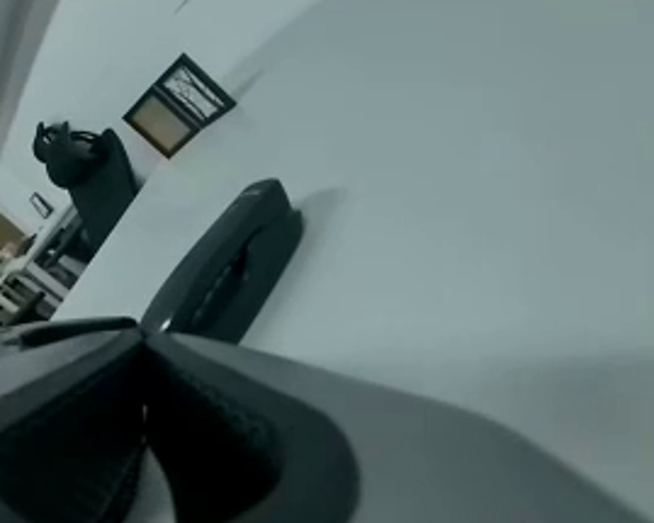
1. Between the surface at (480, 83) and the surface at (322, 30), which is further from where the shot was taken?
the surface at (322, 30)
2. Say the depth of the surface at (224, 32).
780 millimeters
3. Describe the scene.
The view is tilted and shows a pale, plain surface with a dark phone-like handset on it, just beyond the gripper. A dark-framed item is near the top, and black and white furniture or equipment is in the background at left. The gripper's dark and grey parts fill the bottom of the view.
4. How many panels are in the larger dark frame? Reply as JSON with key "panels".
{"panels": 2}
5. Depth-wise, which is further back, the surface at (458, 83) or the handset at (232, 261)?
the surface at (458, 83)
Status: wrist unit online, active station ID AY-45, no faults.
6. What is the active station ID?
AY-45
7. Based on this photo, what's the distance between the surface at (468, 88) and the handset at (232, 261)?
208 millimeters
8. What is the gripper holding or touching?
It isn't clearly holding anything, though its tips appear right by the lower end of a dark handset.
